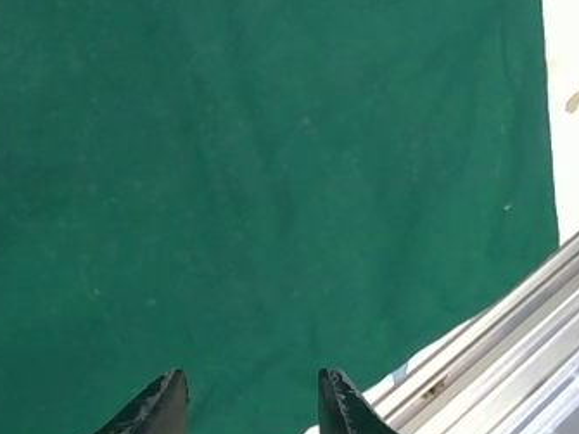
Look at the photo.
In this picture, how far from the camera is the spot at column 273, row 241, in m? Answer: 0.269 metres
What depth would a depth sensor at the camera report for the spot at column 550, row 372, in m? Answer: 0.420 metres
i need the depth for the spot at column 562, row 400
[m] Answer: 0.433 metres
Depth estimate for the spot at column 222, row 280, please. [m] Answer: 0.259 metres
